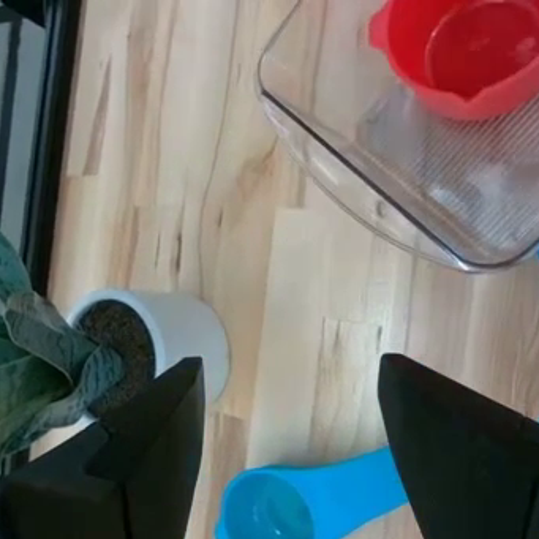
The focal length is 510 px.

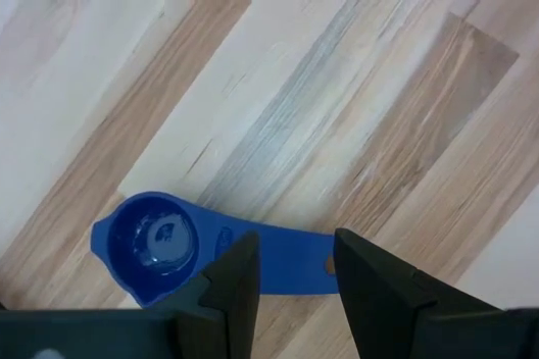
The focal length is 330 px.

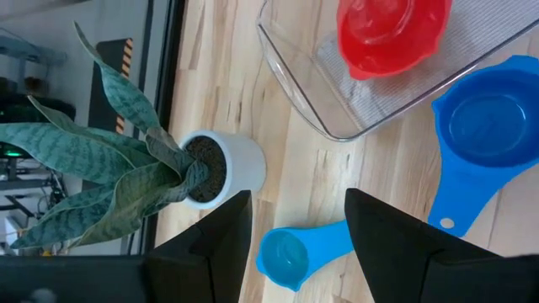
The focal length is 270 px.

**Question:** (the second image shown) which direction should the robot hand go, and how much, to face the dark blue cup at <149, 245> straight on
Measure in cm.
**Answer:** 7.4 centimetres to the left and 3.7 centimetres down in the gripper's own frame.

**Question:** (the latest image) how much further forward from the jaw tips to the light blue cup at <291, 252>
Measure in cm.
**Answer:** Roughly 17.2 centimetres ahead of the tips.

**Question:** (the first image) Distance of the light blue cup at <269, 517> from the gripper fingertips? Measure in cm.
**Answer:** 25.4 centimetres from the fingertips.

